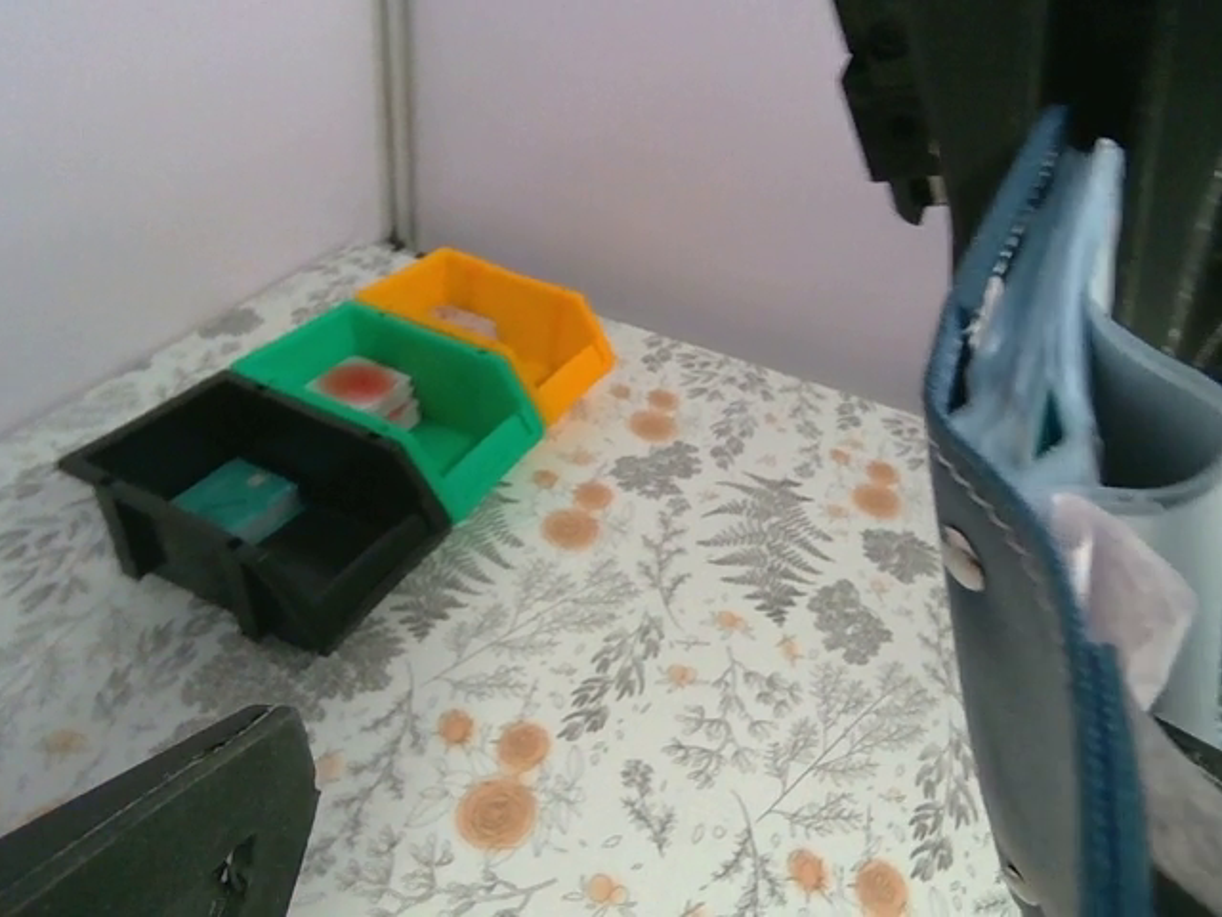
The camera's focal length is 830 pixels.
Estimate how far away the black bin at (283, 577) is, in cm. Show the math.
Actual span ≈ 18.6 cm
Opposite edges: (111, 433), (399, 579)
Span in pixels = √((399 − 111)² + (579 − 433)²) = 323 px
Distance = focal length × actual span ÷ span in pixels = 830 × 18.6 ÷ 323 = 47.8 cm
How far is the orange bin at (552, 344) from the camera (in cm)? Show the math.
Actual span ≈ 18.5 cm
Opposite edges: (415, 262), (596, 380)
Span in pixels = √((596 − 415)² + (380 − 262)²) = 216 px
Distance = focal length × actual span ÷ span in pixels = 830 × 18.5 ÷ 216 = 71.1 cm
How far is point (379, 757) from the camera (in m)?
0.436
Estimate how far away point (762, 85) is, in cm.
73.4
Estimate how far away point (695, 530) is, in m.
0.612
